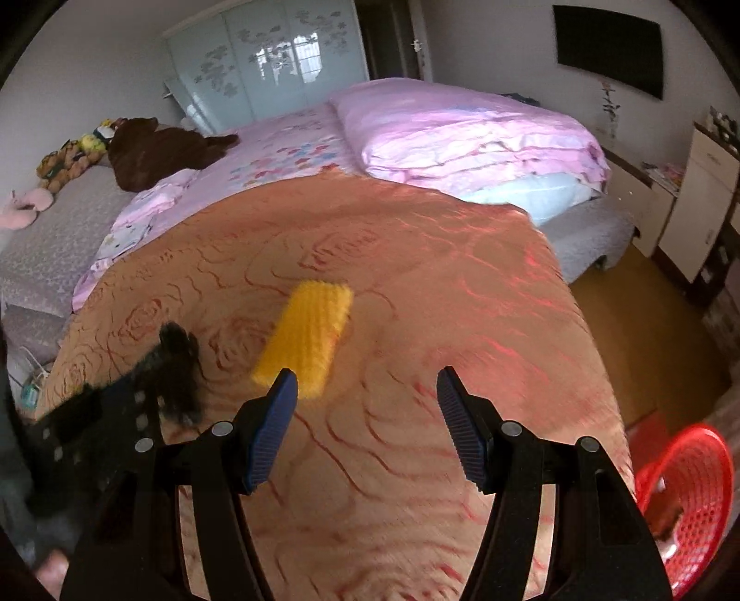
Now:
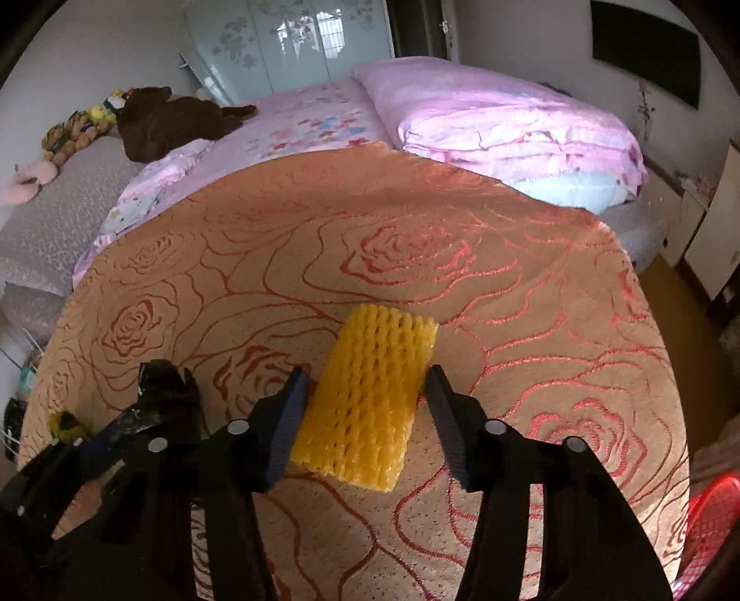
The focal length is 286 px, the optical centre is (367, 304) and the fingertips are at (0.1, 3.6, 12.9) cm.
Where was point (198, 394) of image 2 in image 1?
[198, 350]
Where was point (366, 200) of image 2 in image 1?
[324, 216]
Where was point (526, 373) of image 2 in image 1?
[425, 319]
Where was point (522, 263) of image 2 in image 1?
[432, 247]
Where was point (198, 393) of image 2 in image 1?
[198, 349]
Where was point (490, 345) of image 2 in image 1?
[397, 303]
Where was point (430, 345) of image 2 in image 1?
[346, 300]
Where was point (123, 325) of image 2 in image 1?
[136, 319]
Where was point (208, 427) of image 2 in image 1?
[204, 375]
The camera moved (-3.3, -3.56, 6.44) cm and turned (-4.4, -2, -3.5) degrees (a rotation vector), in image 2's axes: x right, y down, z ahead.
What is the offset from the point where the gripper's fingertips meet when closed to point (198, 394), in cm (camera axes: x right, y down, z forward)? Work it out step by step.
Same point in image 1: (198, 350)
Lens distortion: too large to triangulate
Estimated depth ≈ 12.1 cm
Right of the camera ≈ -8.6 cm
Down from the camera ≈ 4.6 cm
Offset = (right, down, depth) − fingertips = (-8.6, 4.6, 12.1) − (0.1, 3.6, 12.9) = (-8.7, 1.0, -0.8) cm
Between the fingers? no
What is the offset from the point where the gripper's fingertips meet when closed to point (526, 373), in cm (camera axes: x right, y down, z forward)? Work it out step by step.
Same point in image 1: (425, 319)
Lens distortion: too large to triangulate
Estimated depth ≈ 12.1 cm
Right of the camera ≈ 7.7 cm
Down from the camera ≈ 3.4 cm
Offset = (right, down, depth) − fingertips = (7.7, 3.4, 12.1) − (0.1, 3.6, 12.9) = (7.6, -0.2, -0.8) cm
Between the fingers? no
